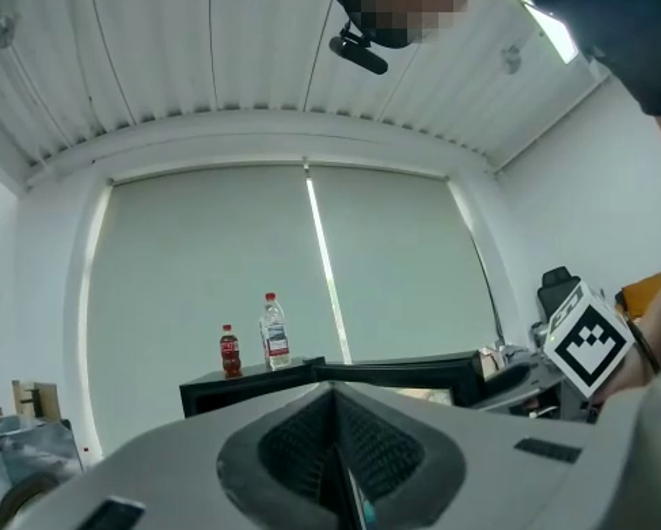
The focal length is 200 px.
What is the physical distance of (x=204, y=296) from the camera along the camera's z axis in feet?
3.815

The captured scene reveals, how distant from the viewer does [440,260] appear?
5.795 ft

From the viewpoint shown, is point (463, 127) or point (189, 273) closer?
point (189, 273)

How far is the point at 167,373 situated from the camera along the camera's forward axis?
3.075 feet

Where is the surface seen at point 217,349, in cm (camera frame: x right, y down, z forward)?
(-67.8, 50.2, 107.6)

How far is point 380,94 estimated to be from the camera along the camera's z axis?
1.542 metres

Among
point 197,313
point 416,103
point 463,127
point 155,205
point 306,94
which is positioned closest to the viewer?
point 197,313

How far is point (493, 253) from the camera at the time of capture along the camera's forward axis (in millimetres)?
1841

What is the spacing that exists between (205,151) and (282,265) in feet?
3.816

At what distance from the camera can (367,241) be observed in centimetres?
161.5

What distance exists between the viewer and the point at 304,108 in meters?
1.576

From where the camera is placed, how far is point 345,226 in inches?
63.58

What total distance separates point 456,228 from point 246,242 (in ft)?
6.703

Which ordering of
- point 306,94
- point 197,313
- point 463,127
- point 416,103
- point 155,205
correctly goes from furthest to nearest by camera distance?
point 463,127 > point 416,103 > point 306,94 > point 155,205 > point 197,313

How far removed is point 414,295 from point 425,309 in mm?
144

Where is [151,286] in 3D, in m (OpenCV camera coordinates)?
(-1.174, 0.118, 1.085)

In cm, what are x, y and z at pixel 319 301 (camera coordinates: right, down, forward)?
(-7.3, 24.0, 134.7)

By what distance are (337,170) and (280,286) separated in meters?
1.196

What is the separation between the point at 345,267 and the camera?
4.877 feet

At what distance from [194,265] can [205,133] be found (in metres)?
1.074

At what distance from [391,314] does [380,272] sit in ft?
1.079

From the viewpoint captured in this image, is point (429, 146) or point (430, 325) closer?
point (430, 325)

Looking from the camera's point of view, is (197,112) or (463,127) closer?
(197,112)
